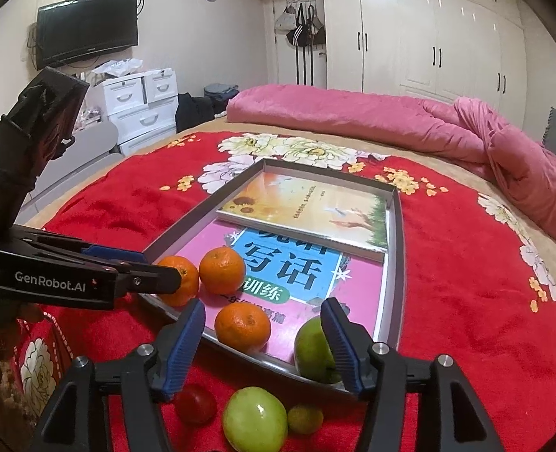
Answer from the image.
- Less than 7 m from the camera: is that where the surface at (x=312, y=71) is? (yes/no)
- Yes.
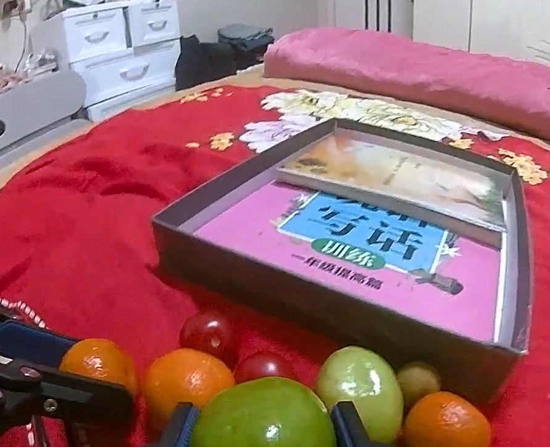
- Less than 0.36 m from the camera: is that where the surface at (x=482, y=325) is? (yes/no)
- Yes.
